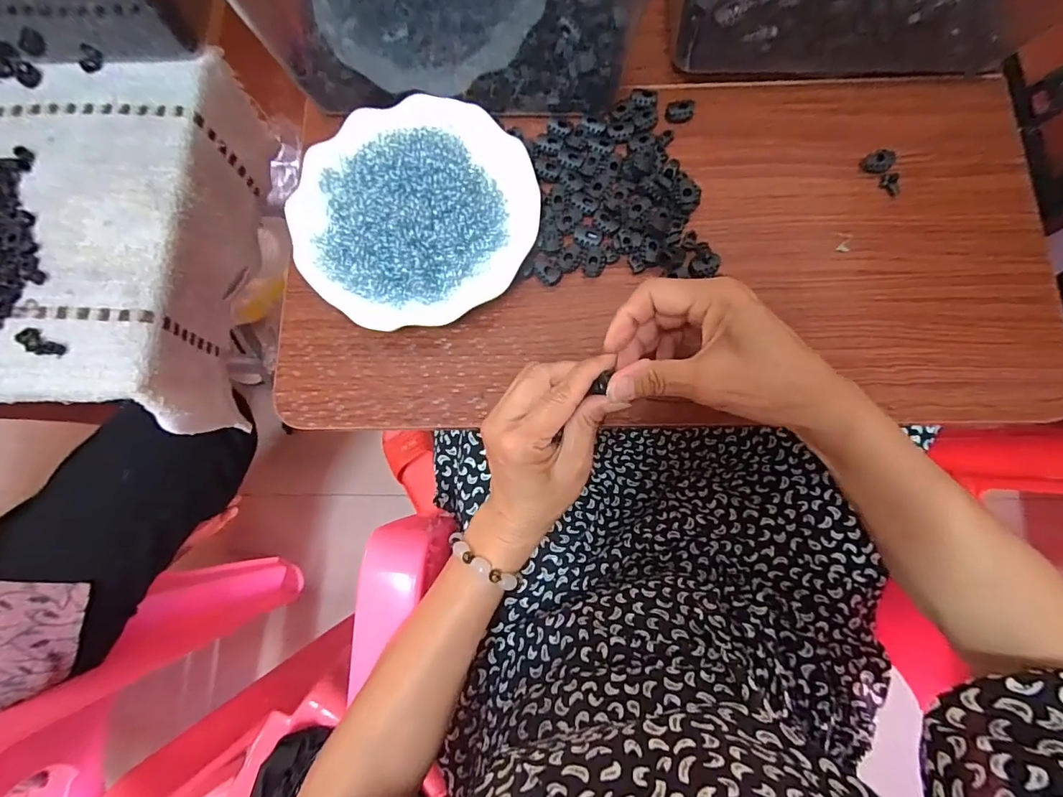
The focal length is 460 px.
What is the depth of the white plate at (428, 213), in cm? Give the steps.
Opposite edges: (284, 209), (540, 209)
Real size ≈ 19.3 cm
Size in the image = 540 - 284 = 256 px
Depth = focal length · real size / size in the image = 460 · 19.3 / 256 = 34.7 cm
